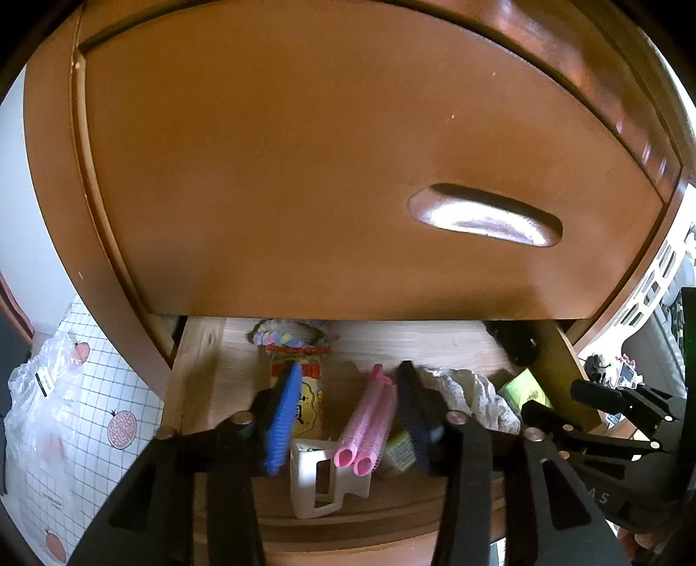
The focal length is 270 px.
Operator: How much distance separates the camera from point (368, 210)?
Robot: approx. 99mm
Operator: What's the z-distance of point (520, 277) from the camera?
Robot: approx. 135mm
Operator: Determine whether point (269, 191) is positioned farther from the camera than point (182, 288).
Robot: no
Operator: Could you work out the distance between point (551, 195) and point (269, 191)?
Robot: approx. 130mm
Operator: distance from point (378, 247) to point (368, 210)?
Robot: approx. 19mm
Operator: Which is nearest the camera out of point (378, 247) and point (144, 334)?
Robot: point (378, 247)
